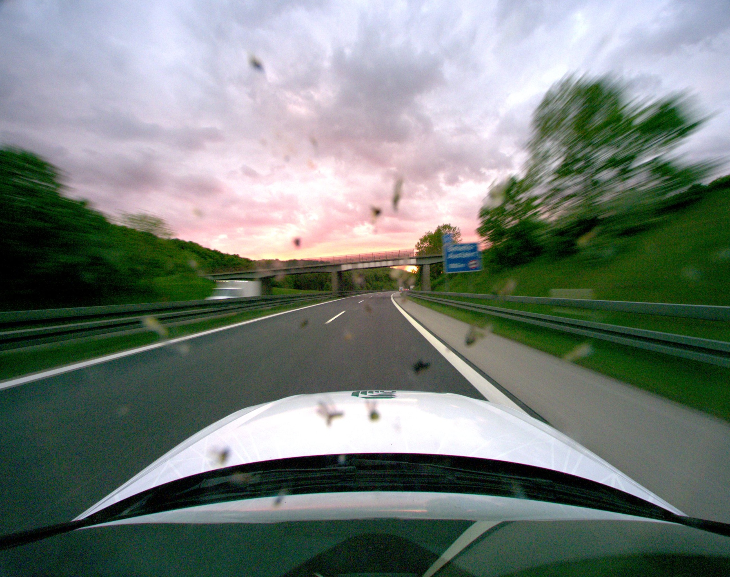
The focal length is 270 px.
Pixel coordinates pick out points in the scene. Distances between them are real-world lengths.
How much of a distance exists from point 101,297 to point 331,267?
28.7 meters

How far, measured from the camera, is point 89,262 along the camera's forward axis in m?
21.9

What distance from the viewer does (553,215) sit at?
18051 millimetres

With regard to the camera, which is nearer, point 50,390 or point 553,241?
point 50,390

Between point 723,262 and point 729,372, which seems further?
point 723,262

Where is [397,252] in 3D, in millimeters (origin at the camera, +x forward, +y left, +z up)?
(44992, -4468, 5611)

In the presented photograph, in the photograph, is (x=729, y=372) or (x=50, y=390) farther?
(x=50, y=390)

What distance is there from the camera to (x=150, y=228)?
1148 inches

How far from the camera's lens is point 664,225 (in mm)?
13017

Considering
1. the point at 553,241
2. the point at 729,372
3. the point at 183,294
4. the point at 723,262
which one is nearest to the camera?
the point at 729,372

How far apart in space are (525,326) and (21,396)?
11.1 meters

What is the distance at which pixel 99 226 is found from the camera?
23.8 m

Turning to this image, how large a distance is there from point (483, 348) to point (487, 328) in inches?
118

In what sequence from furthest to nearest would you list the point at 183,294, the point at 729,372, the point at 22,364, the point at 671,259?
the point at 183,294, the point at 671,259, the point at 22,364, the point at 729,372

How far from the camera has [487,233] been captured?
2464cm

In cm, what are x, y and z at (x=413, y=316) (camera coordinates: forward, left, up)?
(1456, -229, -157)

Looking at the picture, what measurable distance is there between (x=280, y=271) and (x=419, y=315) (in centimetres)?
3848

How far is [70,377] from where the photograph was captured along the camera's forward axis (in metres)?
4.89

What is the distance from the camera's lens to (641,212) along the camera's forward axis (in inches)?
542

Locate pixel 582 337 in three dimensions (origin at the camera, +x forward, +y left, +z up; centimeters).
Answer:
(622, -485, -113)

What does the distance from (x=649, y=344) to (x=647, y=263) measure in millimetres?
8661

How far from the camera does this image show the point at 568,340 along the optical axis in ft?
20.7

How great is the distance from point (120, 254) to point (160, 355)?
27.0 m
